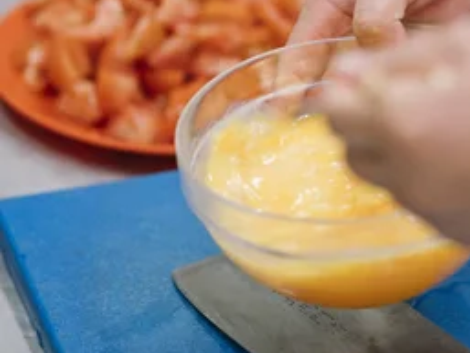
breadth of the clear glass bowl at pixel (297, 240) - 0.14 m
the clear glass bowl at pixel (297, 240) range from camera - 1.24 m
